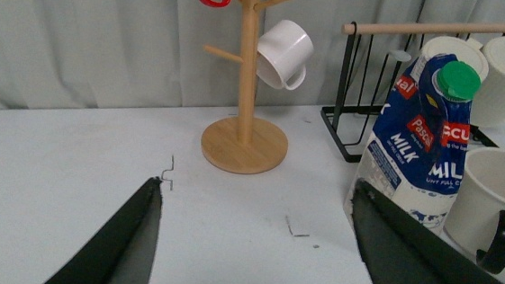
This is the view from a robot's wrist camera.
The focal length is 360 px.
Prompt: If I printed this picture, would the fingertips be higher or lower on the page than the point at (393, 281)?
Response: In the picture, the fingertips appear higher than the point at (393, 281).

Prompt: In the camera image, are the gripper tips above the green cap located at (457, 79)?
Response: No.

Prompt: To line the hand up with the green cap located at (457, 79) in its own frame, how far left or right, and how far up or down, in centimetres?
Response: The gripper should go 17.7 cm right and 5.0 cm down.

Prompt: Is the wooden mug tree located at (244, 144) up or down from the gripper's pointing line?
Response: It's down in the gripper's frame.

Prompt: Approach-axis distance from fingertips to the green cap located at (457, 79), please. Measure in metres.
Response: 0.170 m in the pointing direction.

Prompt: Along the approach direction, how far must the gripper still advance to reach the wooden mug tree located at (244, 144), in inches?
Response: Roughly 13.3 in ahead of the tips.

